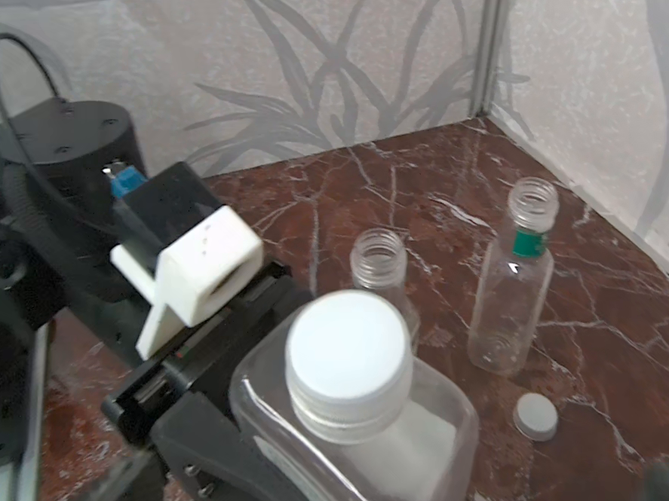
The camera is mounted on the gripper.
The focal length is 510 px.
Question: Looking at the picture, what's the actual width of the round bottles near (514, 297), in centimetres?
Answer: In reality, the round bottles near (514, 297) is 6.2 cm wide.

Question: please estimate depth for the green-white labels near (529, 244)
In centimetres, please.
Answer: The green-white labels near (529, 244) has a depth from the camera of 44.3 cm.

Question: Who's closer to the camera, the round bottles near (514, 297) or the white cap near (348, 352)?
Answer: Comparing how far the round bottles near (514, 297) and the white cap near (348, 352) are from the camera, the nearer is the white cap.

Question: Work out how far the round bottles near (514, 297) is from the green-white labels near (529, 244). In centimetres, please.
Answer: The round bottles near (514, 297) and the green-white labels near (529, 244) sit about 5.6 cm from each other.

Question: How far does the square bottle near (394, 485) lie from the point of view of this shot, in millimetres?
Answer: From the viewpoint of this photo, the square bottle near (394, 485) is 159 mm away.

